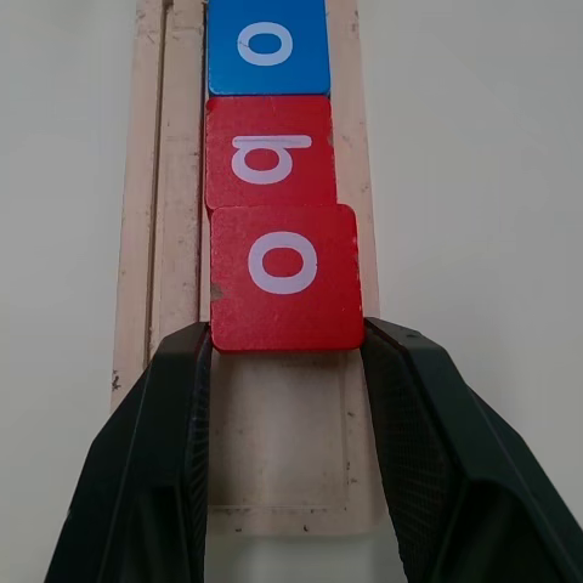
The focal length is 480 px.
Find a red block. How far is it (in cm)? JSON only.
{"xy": [284, 264], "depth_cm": 9.3}
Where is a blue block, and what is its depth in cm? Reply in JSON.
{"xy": [269, 45], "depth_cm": 11.5}
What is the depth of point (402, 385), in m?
0.075
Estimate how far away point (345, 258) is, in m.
0.093
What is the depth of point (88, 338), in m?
0.112
